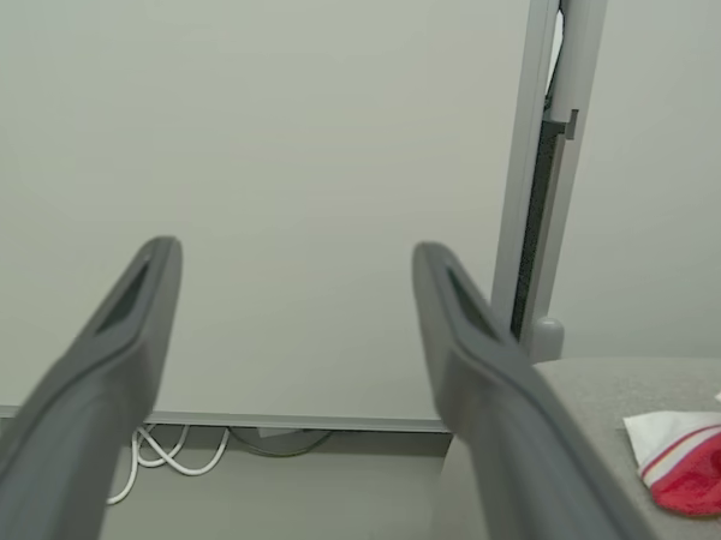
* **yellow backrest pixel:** Not in view.
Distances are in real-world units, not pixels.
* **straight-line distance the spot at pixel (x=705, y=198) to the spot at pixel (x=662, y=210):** 4.8 cm.
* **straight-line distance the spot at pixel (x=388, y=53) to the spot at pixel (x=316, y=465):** 56.0 cm.
